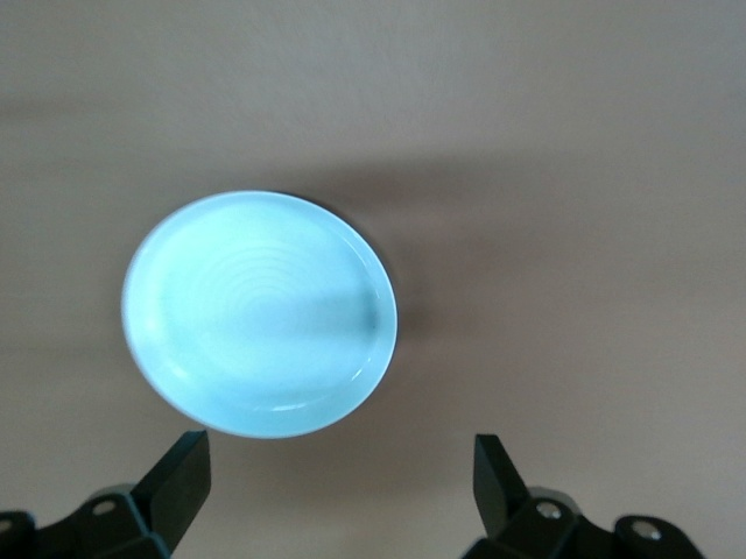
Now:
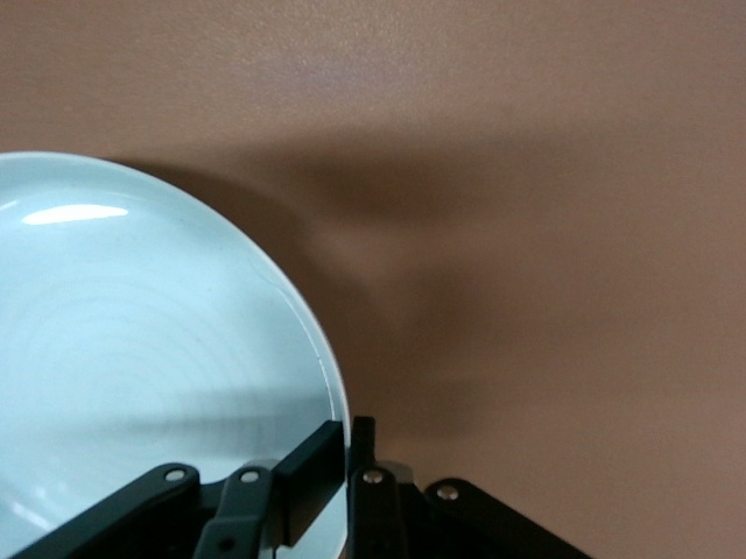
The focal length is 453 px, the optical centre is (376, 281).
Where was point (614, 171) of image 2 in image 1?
[513, 254]
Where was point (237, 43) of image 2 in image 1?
[338, 190]
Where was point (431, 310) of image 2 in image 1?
[421, 318]
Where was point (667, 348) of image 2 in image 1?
[543, 344]
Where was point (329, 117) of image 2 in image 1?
[378, 223]
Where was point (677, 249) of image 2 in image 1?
[546, 293]
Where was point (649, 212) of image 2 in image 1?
[531, 274]
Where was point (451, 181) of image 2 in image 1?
[434, 255]
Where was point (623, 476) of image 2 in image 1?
[521, 415]
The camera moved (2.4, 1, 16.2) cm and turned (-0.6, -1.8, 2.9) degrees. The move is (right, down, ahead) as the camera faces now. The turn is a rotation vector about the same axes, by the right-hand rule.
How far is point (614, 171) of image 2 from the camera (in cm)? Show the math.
Same point in image 1: (513, 254)
Lens distortion: small
With the camera's turn undone = (513, 254) rotated by (0.6, 1.8, -2.9) degrees = (527, 242)
Shift in x = 527 − 614 = -87 px
Pixels from centre = 527 − 376 = 151 px
Depth = (focal length × move right − pixels from centre × move ahead) / shift = (453 × 2.4 − 151 × 16.2) / (-87) = (1087.2 − 2446.2) / (-87) = -1359 / (-87) = 15.6 cm
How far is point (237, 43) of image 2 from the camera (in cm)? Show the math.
Same point in image 1: (338, 190)
Lens distortion: small
With the camera's turn undone = (338, 190) rotated by (0.6, 1.8, -2.9) degrees = (348, 187)
Shift in y = 187 − 43 = 144 px
Pixels from centre = 187 − 281 = -94 px
Depth = (focal length × move down − pixels from centre × move ahead) / shift = (453 × 1 − (-94) × 16.2) / 144 = (453 − (-1522.8)) / 144 = 1975.8 / 144 = 13.7 cm
